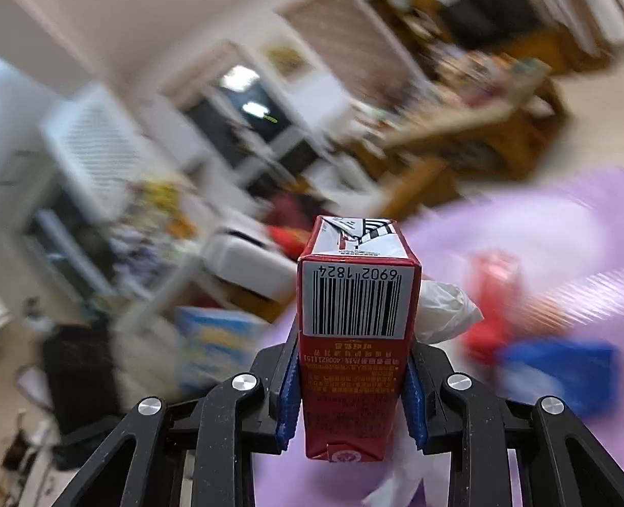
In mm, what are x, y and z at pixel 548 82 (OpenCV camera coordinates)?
(1435, -1074, 1333)

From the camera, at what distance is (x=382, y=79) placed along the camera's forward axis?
11.573ft

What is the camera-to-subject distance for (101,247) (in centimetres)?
228.7

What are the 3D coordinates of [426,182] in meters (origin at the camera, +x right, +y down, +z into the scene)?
(0.383, -0.238, 0.996)

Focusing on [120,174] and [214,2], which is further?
[214,2]

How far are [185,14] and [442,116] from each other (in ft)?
9.556

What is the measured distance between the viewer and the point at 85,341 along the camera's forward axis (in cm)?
18.6

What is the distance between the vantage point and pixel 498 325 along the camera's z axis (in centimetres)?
17.6

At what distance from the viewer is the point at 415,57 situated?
3531 millimetres

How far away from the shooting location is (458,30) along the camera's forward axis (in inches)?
102.96

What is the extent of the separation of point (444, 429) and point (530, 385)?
0.132 metres

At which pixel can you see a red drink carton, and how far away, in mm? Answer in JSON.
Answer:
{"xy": [353, 356], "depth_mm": 83}

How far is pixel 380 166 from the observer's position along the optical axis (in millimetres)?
2816

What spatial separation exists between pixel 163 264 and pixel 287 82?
295.2 cm

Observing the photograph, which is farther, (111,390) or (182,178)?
(182,178)

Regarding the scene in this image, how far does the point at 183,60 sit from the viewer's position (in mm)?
3004

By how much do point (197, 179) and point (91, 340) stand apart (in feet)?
11.212

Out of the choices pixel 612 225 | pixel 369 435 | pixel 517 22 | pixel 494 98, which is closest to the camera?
pixel 369 435
